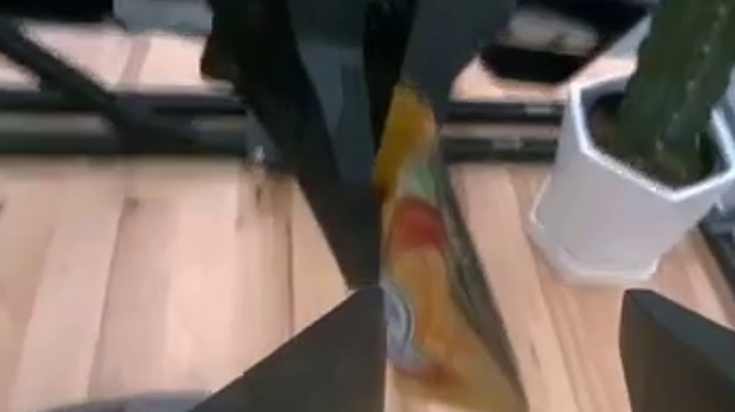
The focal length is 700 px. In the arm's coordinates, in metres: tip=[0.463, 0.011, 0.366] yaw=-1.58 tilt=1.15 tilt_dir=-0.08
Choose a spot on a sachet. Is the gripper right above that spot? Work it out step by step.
Sachet: at (436, 272)
Going straight down, the gripper lands: below the image
Offset right in the image ≈ -0.009 m
Offset up in the image ≈ 0.025 m
Image right, in the arm's axes = (cos(yaw), sin(yaw)) = (cos(-1.58), sin(-1.58)) = (-0.009, -1.000)
Image up, in the arm's axes = (-sin(yaw), cos(yaw)) = (1.000, -0.009)
Move = offset right * image right + offset up * image up = -0.009 * (-0.009, -1.000) + 0.025 * (1.000, -0.009) = (0.025, 0.009) m
Goal = tip + move = (0.463, 0.011) + (0.025, 0.009) = (0.488, 0.020) m
Length of the move = sqrt(0.025^2 + 0.009^2) = 0.027 m
Lined up (within 0.02 m)? 0.027 >= 0.02, so no
